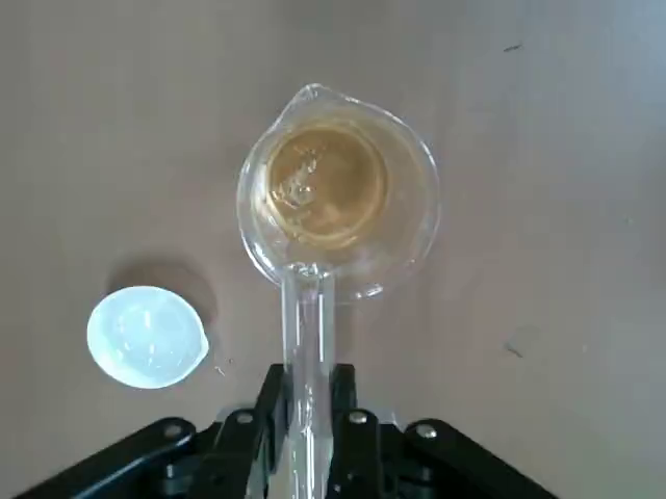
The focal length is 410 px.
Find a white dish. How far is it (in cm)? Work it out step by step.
Position in the image: (147, 338)
Edges: (92, 355), (200, 319)
Apparent size = √((200 - 92)² + (355 - 319)²) = 114 px
Real size ≈ 6.7 cm
Depth = focal length × real size / apparent size = 410 × 6.7 / 114 = 24.1 cm
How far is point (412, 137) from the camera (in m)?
0.245
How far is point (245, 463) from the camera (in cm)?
8.7
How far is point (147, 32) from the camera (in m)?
0.212
